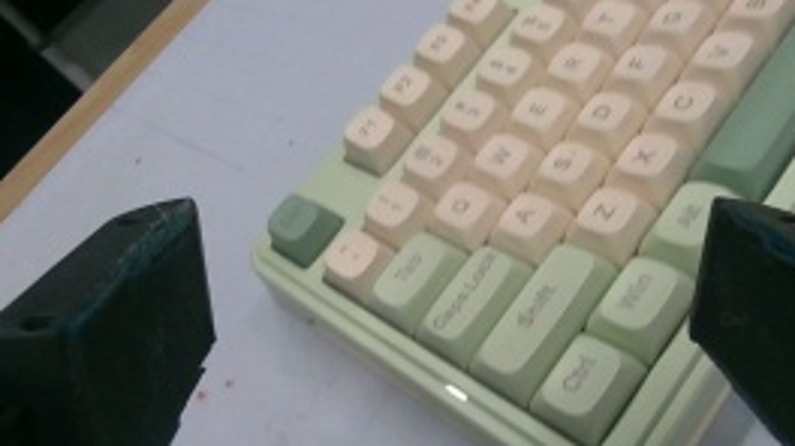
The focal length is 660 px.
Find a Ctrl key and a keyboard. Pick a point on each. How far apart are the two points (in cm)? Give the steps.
Ctrl key: pixel (305, 227), depth ~ 19.8 cm
Keyboard: pixel (673, 61), depth ~ 18.1 cm
Offset across the image ~ 11.4 cm
Depth offset = 19.8 - 18.1 = 1.7 cm
Distance = sqrt(offset across the image**2 + depth offset**2) = sqrt(11.4**2 + 1.7**2) = 11.5 cm
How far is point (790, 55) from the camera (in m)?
0.165
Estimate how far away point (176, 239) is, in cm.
9.3
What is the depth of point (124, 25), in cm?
152.3
